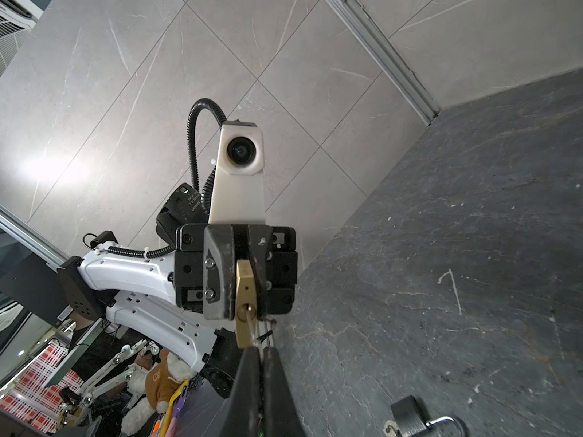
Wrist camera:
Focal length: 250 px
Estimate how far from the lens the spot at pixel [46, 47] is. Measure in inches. 21.8 in.
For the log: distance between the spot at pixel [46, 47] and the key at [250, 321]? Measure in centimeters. 88.0 cm.
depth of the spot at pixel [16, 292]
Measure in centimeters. 65.2 cm.
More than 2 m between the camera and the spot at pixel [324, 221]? No.
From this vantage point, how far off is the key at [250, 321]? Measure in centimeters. 11.7 cm.
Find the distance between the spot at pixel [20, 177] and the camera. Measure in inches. 23.0 in.
